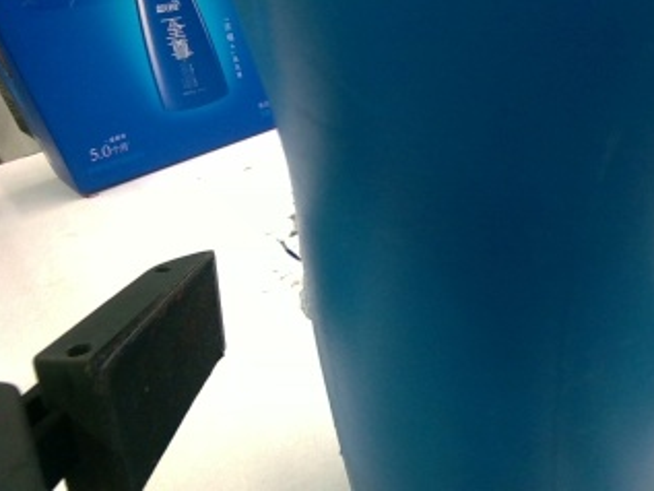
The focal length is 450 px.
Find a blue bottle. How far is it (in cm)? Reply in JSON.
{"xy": [184, 62], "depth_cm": 40.8}
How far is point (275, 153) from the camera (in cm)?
42.4
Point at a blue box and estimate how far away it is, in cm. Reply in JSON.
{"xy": [126, 71], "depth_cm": 37.7}
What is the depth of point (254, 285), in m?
0.242
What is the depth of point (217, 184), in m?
0.377
